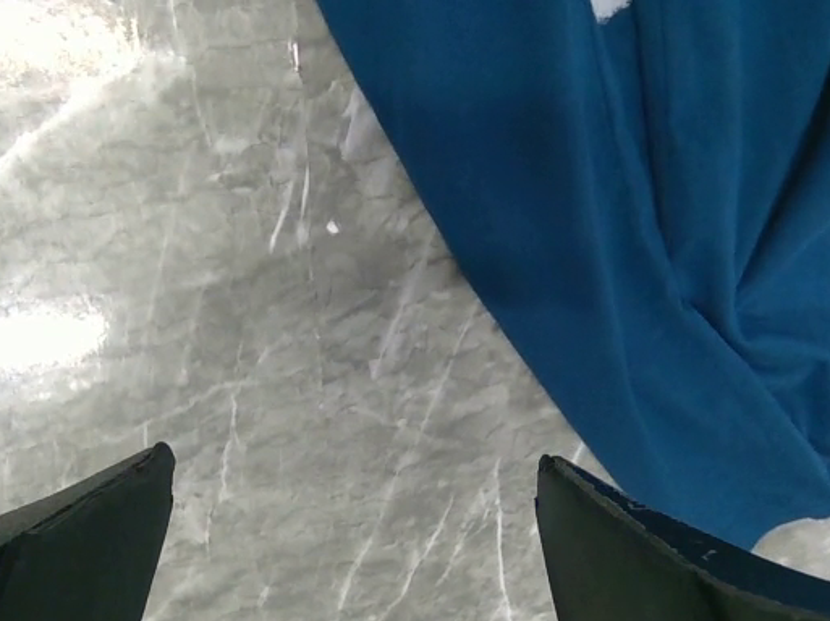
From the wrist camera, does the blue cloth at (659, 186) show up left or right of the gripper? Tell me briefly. Right!
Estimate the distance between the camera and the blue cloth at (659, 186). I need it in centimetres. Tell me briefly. About 24.0 cm.
